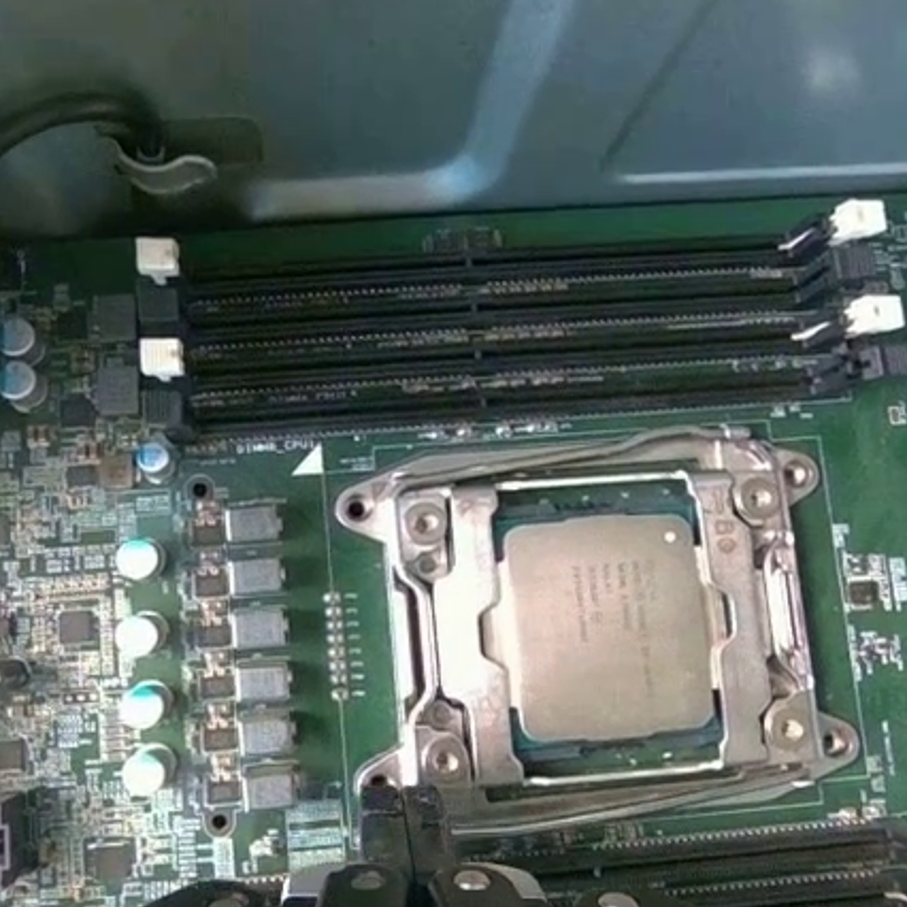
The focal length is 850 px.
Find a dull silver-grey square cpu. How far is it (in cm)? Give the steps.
Pixel: (612, 620)
Edge pixels: (485, 634), (710, 621)
Apparent span = √((710 − 485)² + (634 − 621)²) = 225 px
True span ≈ 4.5 cm
Distance from the camera = focal length × true span / apparent span = 850 × 4.5 / 225 = 17.0 cm
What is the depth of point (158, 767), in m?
0.159
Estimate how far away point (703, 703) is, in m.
0.164
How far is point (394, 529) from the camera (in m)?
0.169
